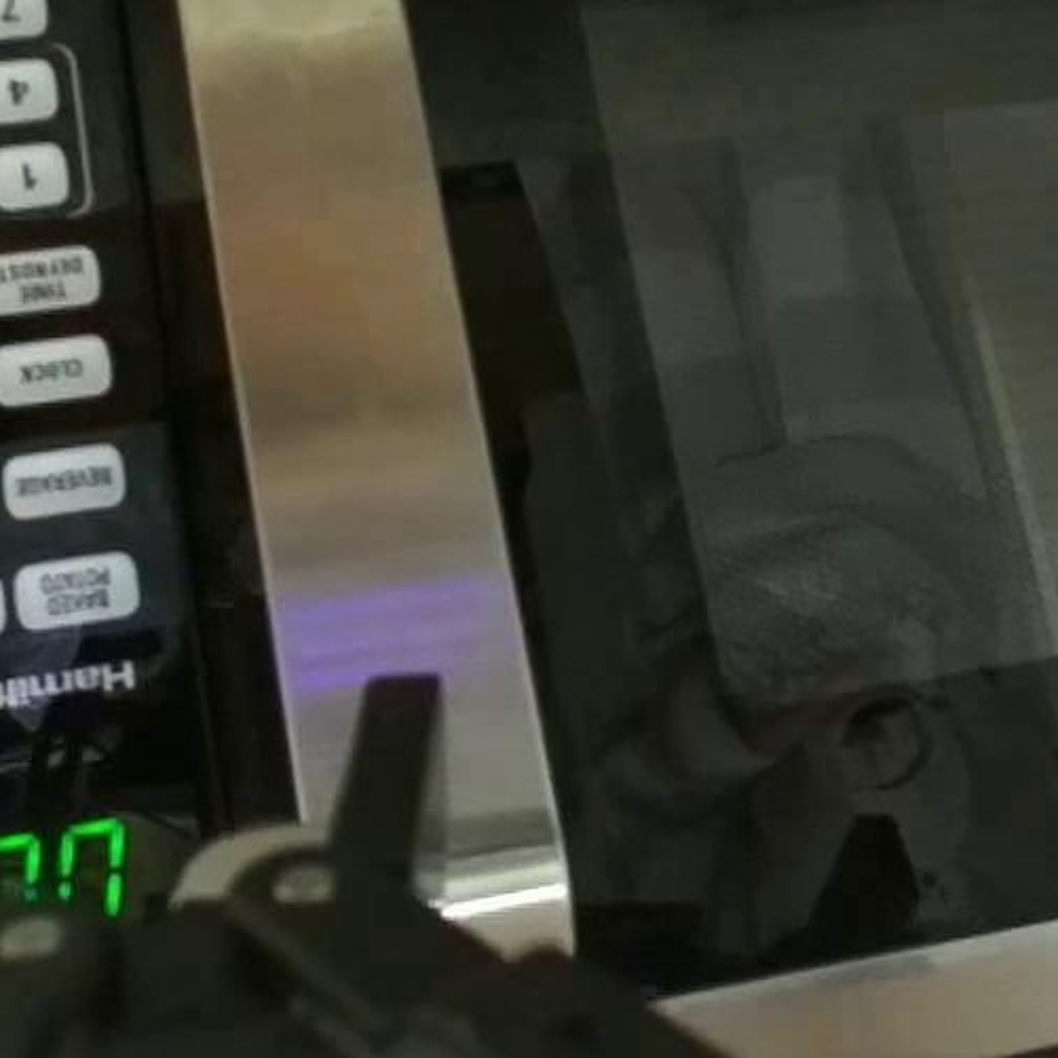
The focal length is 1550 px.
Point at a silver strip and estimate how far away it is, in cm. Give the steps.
Position in the image: (379, 524)
Edges: (242, 401), (467, 361)
Size in the image = sqrt((467 - 242)**2 + (401 - 361)**2) = 229 px
Physical size ~ 2.9 cm
Distance from the camera = focal length * physical size / size in the image = 1550 * 2.9 / 229 = 19.6 cm
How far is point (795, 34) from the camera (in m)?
0.261
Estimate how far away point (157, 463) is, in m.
0.231
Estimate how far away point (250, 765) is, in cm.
22.1
